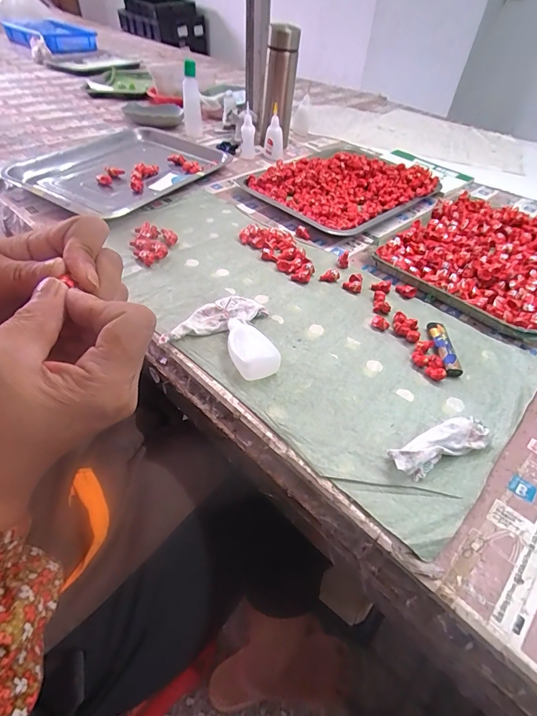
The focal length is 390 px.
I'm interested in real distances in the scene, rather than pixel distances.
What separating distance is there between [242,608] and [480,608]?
2.384 ft

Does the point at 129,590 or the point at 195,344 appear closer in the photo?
the point at 129,590

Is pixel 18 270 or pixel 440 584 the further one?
pixel 440 584

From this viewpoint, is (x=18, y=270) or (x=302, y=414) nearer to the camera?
(x=18, y=270)

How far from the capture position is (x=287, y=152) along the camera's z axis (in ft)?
2.923

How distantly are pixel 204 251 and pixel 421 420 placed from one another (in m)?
0.375

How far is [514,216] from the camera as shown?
629mm

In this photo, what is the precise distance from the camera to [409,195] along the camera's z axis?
27.00 inches

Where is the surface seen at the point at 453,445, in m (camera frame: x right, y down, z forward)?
(0.159, 0.075, 0.332)

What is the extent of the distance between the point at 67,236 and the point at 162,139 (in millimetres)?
708

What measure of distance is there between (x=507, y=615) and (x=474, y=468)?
0.108 metres

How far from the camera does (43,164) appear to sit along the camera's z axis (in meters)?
0.706

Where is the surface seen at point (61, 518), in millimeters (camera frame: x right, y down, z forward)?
(-166, 128, 309)

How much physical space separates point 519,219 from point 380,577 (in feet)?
1.984

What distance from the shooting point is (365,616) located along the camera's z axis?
2.801 feet

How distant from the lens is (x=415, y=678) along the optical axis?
2.632 feet

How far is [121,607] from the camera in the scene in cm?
32.6

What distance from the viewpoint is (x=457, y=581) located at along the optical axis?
0.892 ft

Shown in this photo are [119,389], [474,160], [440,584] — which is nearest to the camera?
[119,389]

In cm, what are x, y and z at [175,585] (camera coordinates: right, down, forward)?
(-9.1, 22.3, 37.7)

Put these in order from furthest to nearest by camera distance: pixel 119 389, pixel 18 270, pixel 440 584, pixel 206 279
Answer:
pixel 206 279 > pixel 440 584 > pixel 18 270 > pixel 119 389

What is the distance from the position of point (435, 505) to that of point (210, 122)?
1.032m

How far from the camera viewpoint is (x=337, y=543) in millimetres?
312
